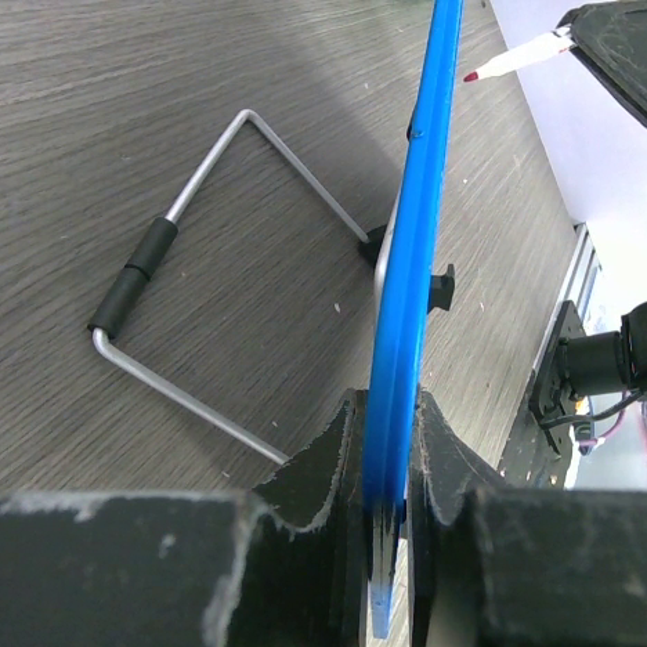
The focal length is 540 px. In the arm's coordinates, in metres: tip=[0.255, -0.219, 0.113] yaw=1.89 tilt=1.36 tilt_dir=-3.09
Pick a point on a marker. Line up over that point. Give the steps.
Marker: pixel (544, 47)
Going straight down, the gripper lands at: (177, 441)
Error right in the image ≈ 0.071 m
Error up in the image ≈ 0.170 m
Image right, in the arm's axes = (cos(yaw), sin(yaw)) = (cos(1.89), sin(1.89)) = (-0.314, 0.949)
Image up, in the arm's axes = (-sin(yaw), cos(yaw)) = (-0.949, -0.314)
Move = error right × image right + error up × image up = 0.071 × (-0.314, 0.949) + 0.170 × (-0.949, -0.314) = (-0.184, 0.014) m
New position = tip + move = (0.255, -0.219) + (-0.184, 0.014) = (0.071, -0.205) m
Length of the move = √((-0.184)² + 0.014²) = 0.185 m
Lined up before moving (within 0.02 m)? 0.185 ≥ 0.02, so no
